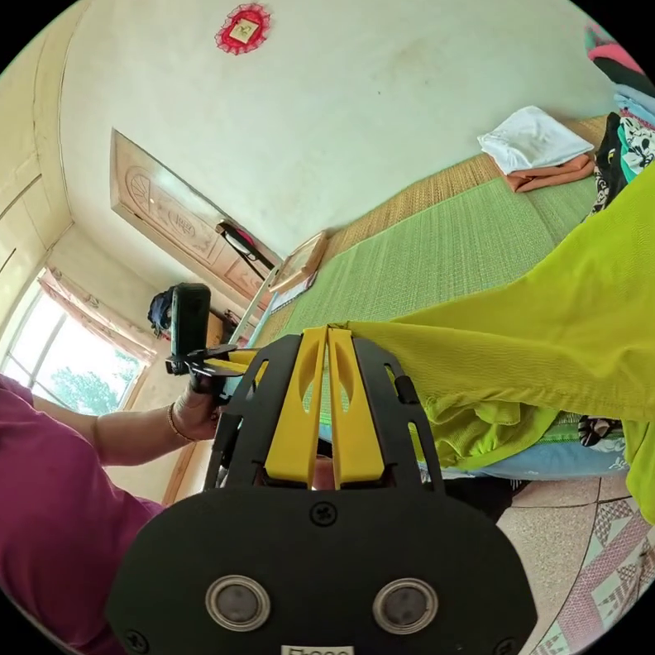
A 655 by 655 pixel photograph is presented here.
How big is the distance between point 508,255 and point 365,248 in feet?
1.77

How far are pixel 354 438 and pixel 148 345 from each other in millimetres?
3595

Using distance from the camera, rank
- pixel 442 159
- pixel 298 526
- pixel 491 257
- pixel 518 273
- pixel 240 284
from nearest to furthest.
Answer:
pixel 298 526 < pixel 518 273 < pixel 491 257 < pixel 442 159 < pixel 240 284

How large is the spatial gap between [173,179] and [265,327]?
1.29m

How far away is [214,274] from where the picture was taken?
2.15 meters

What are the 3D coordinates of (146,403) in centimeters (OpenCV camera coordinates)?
(-259.8, 107.1, 259.4)

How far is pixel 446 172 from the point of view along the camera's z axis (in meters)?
0.71

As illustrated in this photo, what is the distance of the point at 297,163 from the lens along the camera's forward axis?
937 mm

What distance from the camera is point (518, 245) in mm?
355

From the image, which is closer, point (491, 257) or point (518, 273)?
point (518, 273)

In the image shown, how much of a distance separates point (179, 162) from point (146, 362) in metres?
2.73

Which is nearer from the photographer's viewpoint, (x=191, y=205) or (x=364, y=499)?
(x=364, y=499)

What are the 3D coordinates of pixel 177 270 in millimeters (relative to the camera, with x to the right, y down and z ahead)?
(-1636, -643, 2176)

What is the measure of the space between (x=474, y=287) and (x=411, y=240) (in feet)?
1.03

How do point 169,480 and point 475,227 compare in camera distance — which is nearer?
point 475,227

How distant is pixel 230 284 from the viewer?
2.23m

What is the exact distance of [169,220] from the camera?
1624 mm

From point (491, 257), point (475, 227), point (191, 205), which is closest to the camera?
point (491, 257)

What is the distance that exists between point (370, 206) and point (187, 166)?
116.6 centimetres

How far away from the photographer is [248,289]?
2.15 metres

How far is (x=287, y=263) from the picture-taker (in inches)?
54.37

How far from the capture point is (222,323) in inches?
103.70

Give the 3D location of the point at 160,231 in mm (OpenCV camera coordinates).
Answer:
(-1641, -970, 1826)
